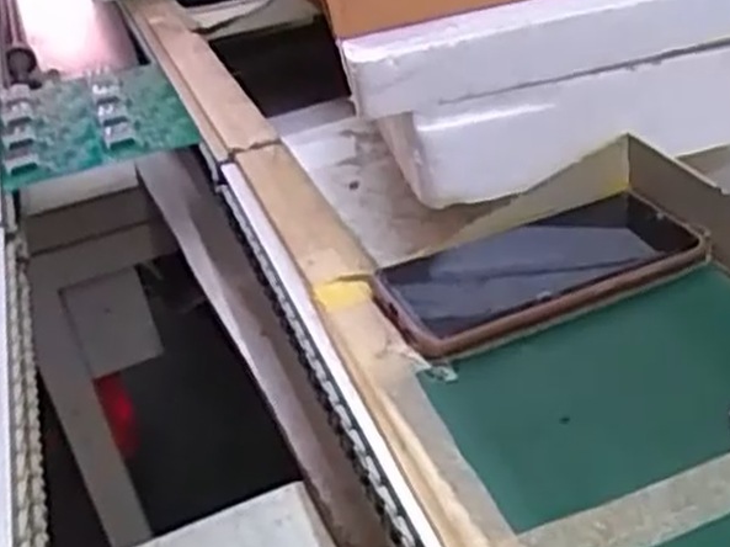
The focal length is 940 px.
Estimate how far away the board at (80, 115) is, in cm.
79.0
